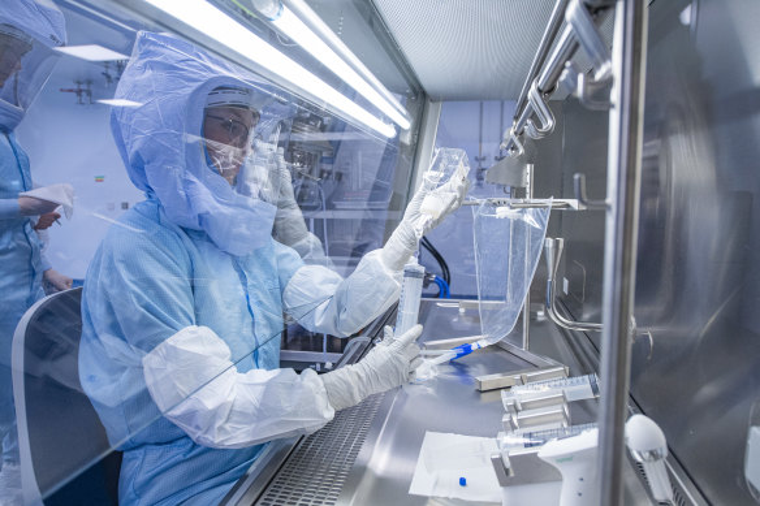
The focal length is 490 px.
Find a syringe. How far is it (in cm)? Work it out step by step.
Pixel: (553, 388)
Edges: (501, 397), (597, 384)
Apparent size = √((597 − 501)² + (397 − 384)²) = 97 px
Actual size ≈ 16.3 cm
Depth = focal length × actual size ÷ apparent size = 490 × 16.3 ÷ 97 = 82.3 cm
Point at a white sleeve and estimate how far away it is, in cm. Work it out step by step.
Pixel: (230, 393)
Edges: (143, 367), (327, 422)
Apparent size = √((327 − 143)² + (422 − 367)²) = 192 px
Actual size ≈ 30.6 cm
Depth = focal length × actual size ÷ apparent size = 490 × 30.6 ÷ 192 = 78.1 cm
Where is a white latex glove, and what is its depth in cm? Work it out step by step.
Pixel: (374, 370)
Edges: (329, 399), (420, 333)
Apparent size = √((420 − 329)² + (399 − 333)²) = 112 px
Actual size ≈ 20.7 cm
Depth = focal length × actual size ÷ apparent size = 490 × 20.7 ÷ 112 = 90.6 cm
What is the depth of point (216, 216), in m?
0.879
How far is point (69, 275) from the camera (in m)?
0.757
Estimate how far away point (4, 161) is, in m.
0.637
